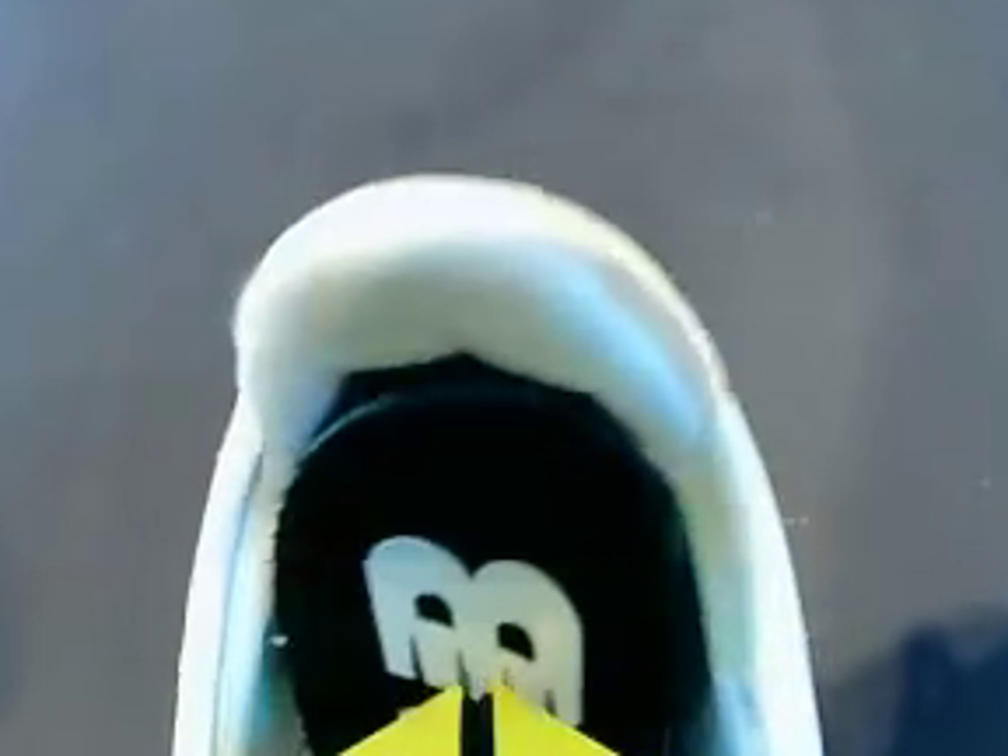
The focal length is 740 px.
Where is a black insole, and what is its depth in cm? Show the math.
Location: (467, 460)
Edge pixels: (278, 556), (691, 561)
Span in the image = √((691 − 278)² + (561 − 556)²) = 413 px
Real span ≈ 5.5 cm
Distance = focal length × real span / span in the image = 740 × 5.5 / 413 = 9.9 cm
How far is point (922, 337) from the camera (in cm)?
17.7
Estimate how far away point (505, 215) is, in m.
0.07
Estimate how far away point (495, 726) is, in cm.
9.4
